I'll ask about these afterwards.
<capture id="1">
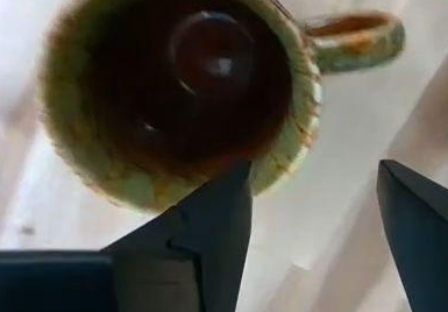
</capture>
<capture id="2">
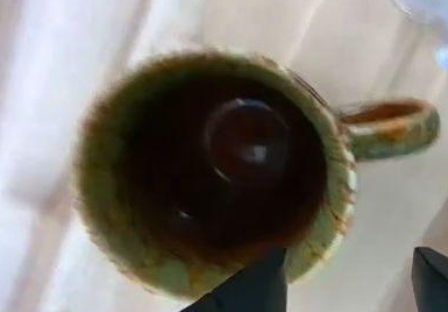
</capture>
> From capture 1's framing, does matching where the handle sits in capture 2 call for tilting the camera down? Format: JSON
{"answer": "no"}
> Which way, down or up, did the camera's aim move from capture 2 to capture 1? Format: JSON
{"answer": "down"}
